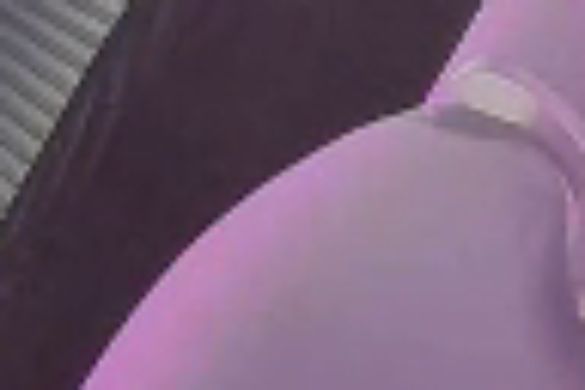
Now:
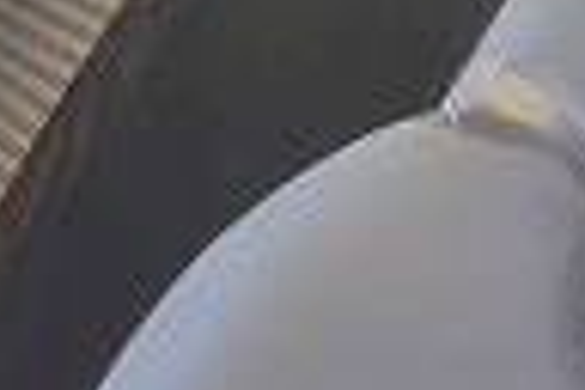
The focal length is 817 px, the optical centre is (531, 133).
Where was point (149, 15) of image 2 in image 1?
out of view
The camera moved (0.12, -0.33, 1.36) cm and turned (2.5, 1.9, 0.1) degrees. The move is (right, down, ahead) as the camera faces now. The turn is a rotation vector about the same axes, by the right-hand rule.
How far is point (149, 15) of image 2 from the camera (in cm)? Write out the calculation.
Match in image 1: out of view, so can't triangulate
Depth ≈ 104.9 cm
